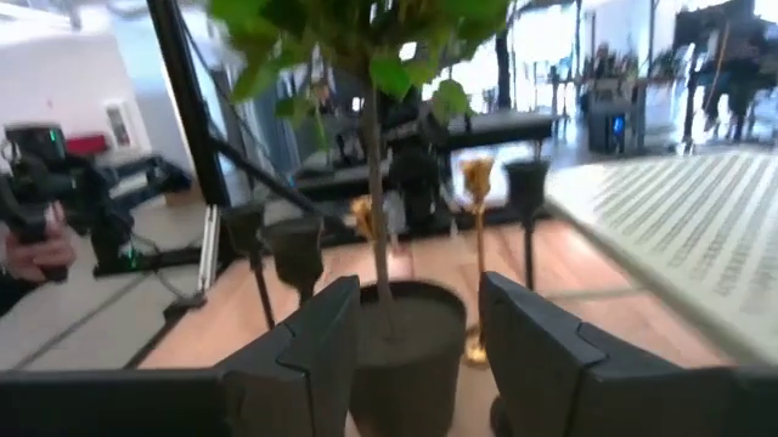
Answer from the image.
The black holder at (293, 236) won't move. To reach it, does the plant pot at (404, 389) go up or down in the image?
up
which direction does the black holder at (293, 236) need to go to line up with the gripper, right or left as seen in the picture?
right
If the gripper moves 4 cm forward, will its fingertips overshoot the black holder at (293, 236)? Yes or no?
no
